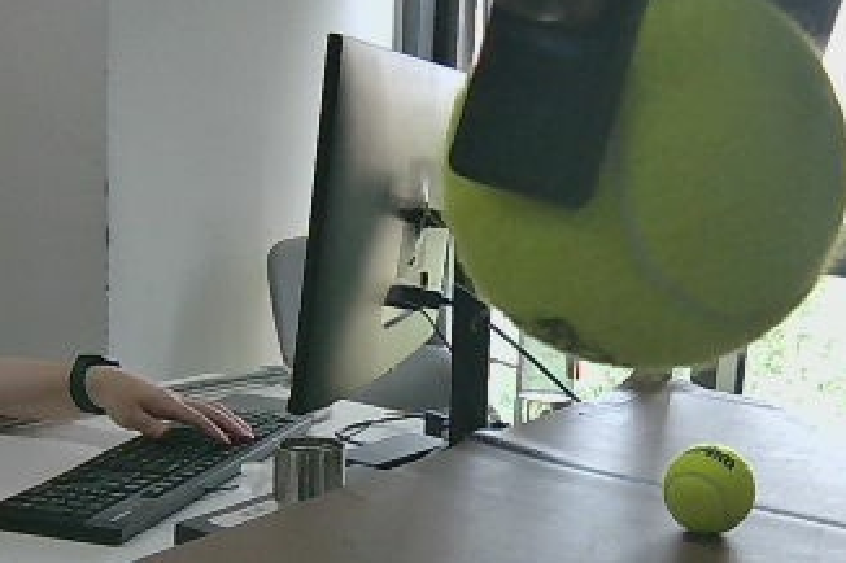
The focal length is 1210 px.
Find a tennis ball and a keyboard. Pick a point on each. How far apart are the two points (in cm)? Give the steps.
Tennis ball: pixel (707, 481), depth: about 86.3 cm
Keyboard: pixel (141, 481), depth: about 119.2 cm
Offset across the image: about 51.3 cm
Depth offset = 119.2 - 86.3 = 32.9 cm
Distance = sqrt(offset across the image^2 + depth offset^2) = sqrt(51.3^2 + 32.9^2) = 60.9 cm
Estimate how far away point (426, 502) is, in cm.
92.3
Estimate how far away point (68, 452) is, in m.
1.336
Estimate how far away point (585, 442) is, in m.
1.130
